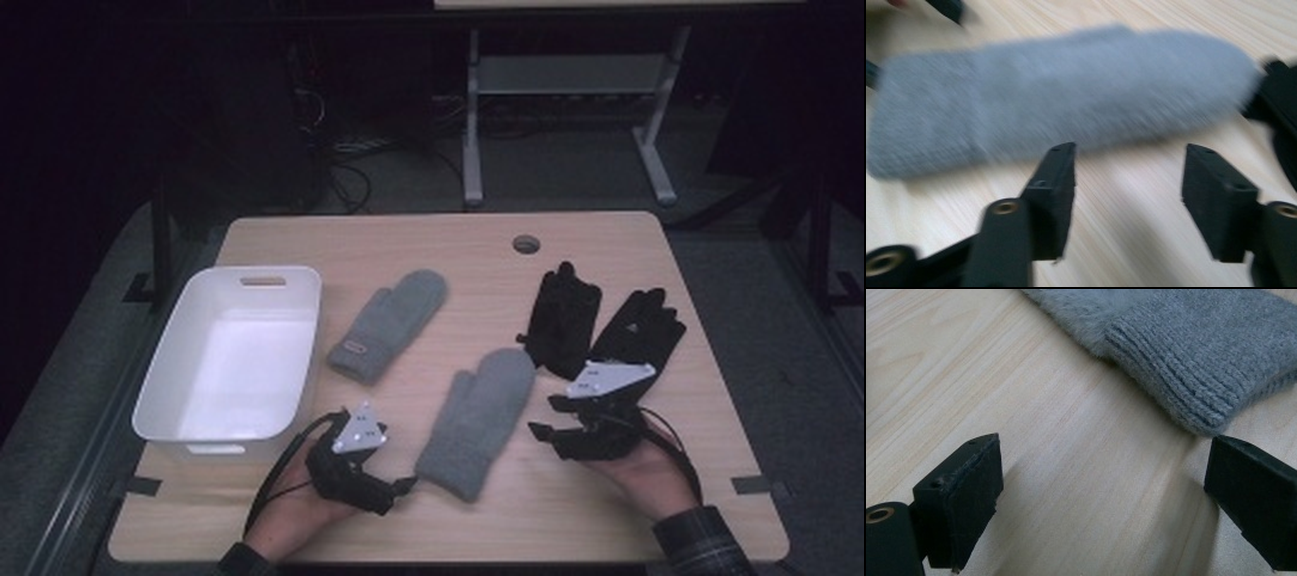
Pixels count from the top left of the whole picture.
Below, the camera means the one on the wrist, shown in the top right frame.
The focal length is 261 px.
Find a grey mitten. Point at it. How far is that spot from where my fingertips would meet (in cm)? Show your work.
Where the fingertips would meet: at (1124, 158), depth ~ 11.2 cm
Grey mitten: at (1054, 102), depth ~ 14.6 cm
Forward = object depth - fingertip depth = 14.6 - 11.2 = 3.4 cm
Right of the fingertips ~ -3.6 cm
Down from the fingertips ~ -3.0 cm
Total distance = sqrt(forward**2 + right**2 + down**2) = sqrt(3.4**2 + (-3.6)**2 + (-3.0)**2) = 5.8 cm
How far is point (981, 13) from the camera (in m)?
0.231
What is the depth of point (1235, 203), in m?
0.069
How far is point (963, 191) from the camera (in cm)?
14.8
